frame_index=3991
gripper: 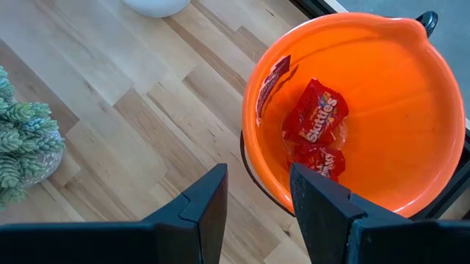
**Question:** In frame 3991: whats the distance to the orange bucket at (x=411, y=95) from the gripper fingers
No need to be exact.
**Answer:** Around 18 cm.

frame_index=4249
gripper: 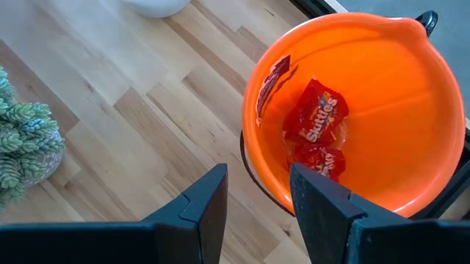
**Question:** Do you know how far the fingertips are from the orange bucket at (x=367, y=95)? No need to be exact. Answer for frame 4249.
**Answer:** Around 21 cm.

